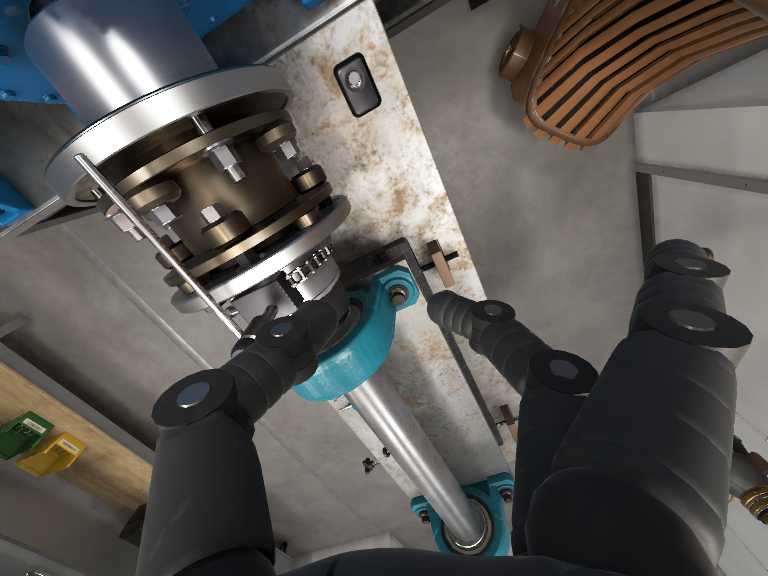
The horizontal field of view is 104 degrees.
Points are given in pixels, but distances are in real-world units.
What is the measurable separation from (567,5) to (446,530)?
4.910 feet

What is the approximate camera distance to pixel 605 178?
1.323 metres

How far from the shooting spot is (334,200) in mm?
437

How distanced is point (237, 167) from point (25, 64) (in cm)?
26.6

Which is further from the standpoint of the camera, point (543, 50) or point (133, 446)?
point (133, 446)

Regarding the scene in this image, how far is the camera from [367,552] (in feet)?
0.119

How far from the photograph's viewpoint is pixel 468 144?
1.249m

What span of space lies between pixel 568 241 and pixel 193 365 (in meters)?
2.172

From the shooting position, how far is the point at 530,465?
6.5 cm

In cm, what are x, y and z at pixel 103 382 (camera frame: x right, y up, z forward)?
(-172.1, -58.0, 184.0)

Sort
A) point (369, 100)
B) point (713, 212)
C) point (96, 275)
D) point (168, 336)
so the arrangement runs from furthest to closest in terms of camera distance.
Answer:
1. point (168, 336)
2. point (96, 275)
3. point (713, 212)
4. point (369, 100)

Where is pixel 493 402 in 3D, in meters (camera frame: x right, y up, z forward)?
(0.356, -0.372, 0.975)

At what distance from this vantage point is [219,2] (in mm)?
425

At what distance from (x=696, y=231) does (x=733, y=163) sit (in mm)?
310

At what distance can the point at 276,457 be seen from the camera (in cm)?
222.2

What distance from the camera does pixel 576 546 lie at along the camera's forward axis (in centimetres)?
3.3

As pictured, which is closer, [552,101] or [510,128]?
[552,101]

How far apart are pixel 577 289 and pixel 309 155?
155.1cm

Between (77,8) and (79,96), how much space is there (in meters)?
0.067

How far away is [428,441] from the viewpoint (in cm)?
63.0

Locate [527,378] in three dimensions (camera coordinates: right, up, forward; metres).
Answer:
(0.042, -0.026, 0.087)

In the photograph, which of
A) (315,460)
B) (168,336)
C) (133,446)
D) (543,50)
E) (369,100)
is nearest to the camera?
(369,100)

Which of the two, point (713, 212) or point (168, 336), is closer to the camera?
point (713, 212)
